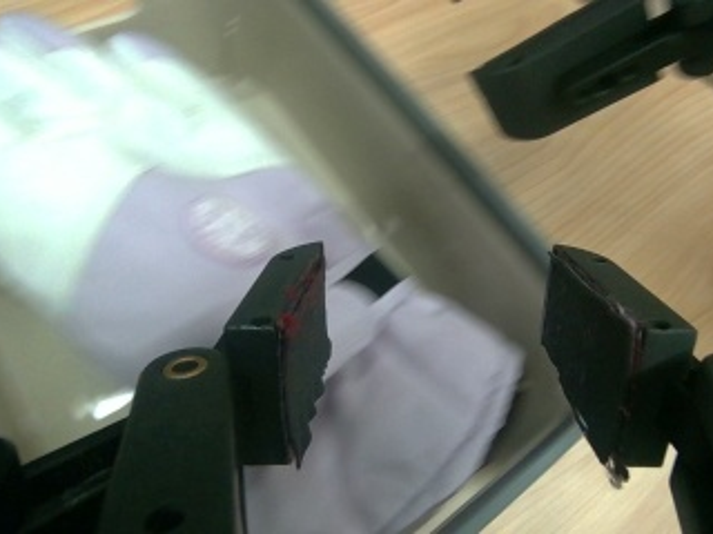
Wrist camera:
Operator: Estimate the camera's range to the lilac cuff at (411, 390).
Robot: About 15.9 centimetres
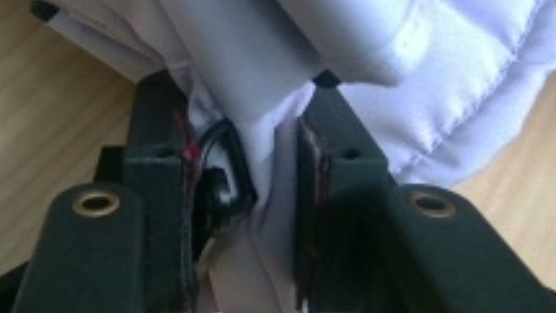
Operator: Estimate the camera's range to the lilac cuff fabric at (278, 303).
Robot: About 9.5 centimetres
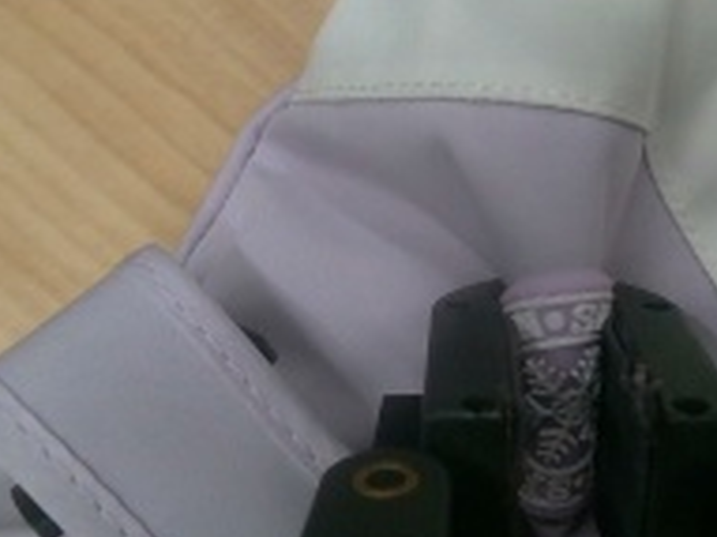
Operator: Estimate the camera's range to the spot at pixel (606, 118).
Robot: About 10.4 centimetres
